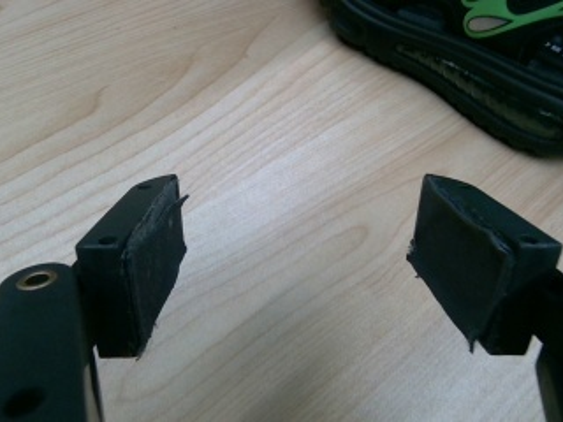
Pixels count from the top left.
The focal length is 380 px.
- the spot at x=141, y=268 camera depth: 7.4 cm
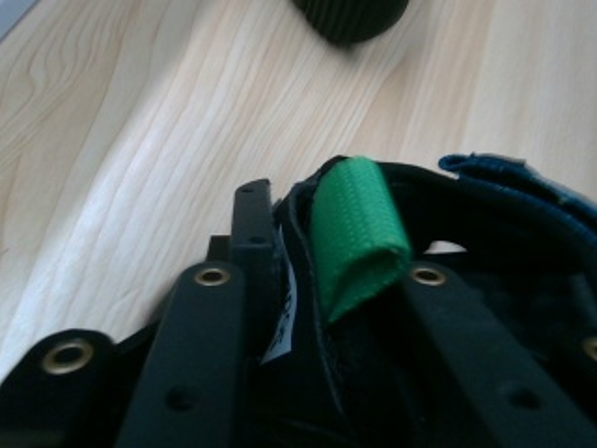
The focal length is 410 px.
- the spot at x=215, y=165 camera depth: 17.5 cm
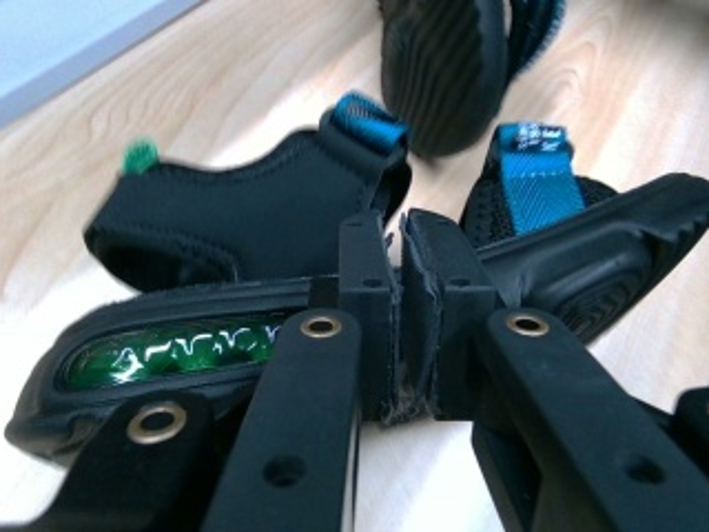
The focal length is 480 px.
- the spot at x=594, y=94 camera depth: 28.1 cm
